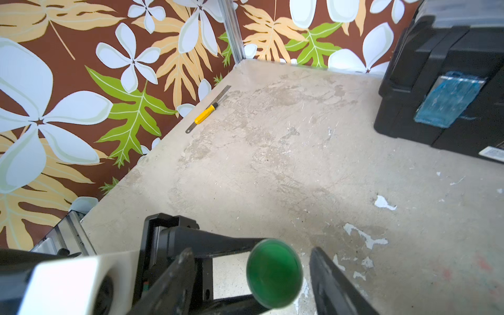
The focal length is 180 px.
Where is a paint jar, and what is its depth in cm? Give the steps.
Pixel: (273, 263)
Opposite edges: (246, 273), (302, 273)
Size in the image = 302 - 246 = 56 px
Actual size ≈ 3.2 cm
Distance from the camera = focal length * actual size / size in the image = 180 * 3.2 / 56 = 10.3 cm
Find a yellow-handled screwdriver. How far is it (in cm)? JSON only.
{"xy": [214, 104], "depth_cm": 55.6}
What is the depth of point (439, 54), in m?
0.234
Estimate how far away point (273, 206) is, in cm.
34.6
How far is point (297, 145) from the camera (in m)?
0.412
